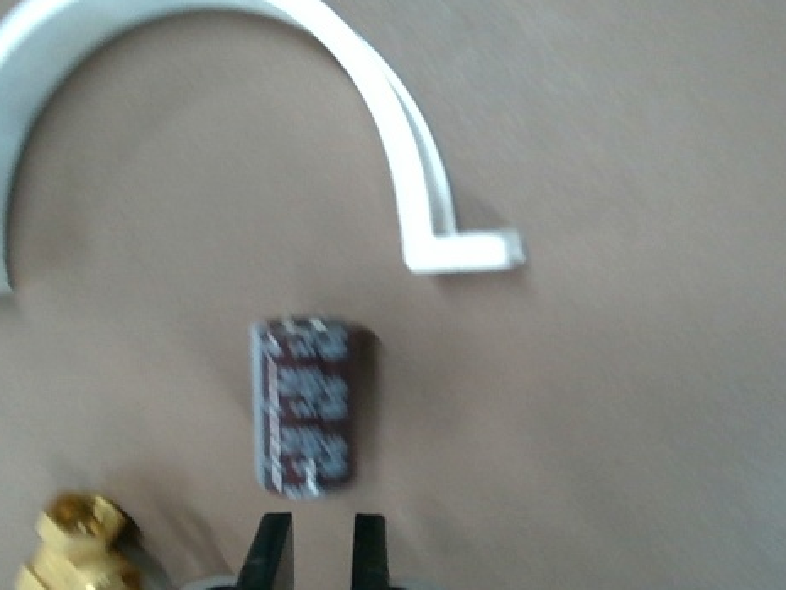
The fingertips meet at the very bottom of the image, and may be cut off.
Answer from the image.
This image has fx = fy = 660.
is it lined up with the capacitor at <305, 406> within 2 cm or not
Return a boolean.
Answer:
False
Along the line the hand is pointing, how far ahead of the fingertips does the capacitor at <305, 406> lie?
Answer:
Approximately 19 mm.
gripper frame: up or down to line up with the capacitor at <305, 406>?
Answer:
Up.
